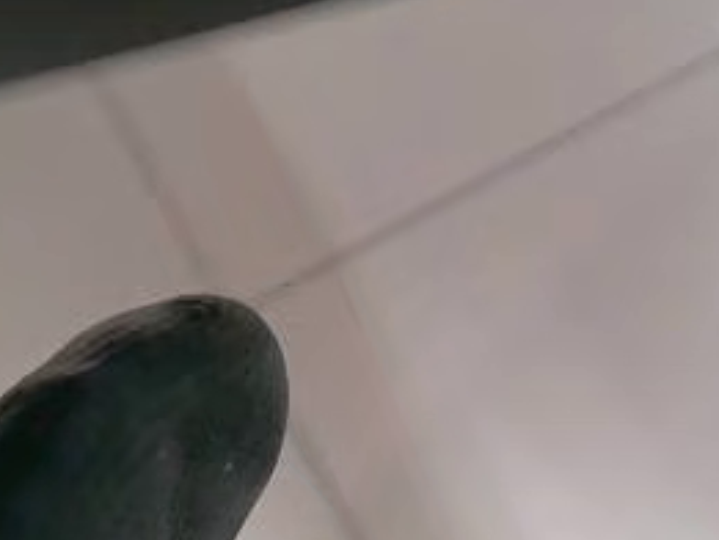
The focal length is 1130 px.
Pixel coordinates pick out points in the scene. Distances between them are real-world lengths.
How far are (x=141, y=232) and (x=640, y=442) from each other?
0.40 metres

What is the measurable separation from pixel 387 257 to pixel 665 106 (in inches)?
9.75

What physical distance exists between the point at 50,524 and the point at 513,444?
71.7 cm

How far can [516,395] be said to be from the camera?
30.91 inches

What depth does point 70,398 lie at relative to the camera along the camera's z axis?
79mm

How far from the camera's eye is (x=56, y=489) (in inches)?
2.82

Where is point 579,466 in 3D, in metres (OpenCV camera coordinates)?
(0.150, 0.134, 0.752)

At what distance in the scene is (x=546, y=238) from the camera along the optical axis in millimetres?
833

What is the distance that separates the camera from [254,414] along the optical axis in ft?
0.32

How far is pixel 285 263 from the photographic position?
85.4 centimetres

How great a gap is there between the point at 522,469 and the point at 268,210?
279 millimetres

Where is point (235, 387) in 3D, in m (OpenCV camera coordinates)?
(-0.010, 0.010, 0.094)

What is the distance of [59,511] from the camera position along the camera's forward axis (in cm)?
7.1

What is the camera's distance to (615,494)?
73.7cm

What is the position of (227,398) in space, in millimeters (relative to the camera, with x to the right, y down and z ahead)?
(-10, 10, 93)

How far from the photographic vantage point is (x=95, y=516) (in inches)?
2.86
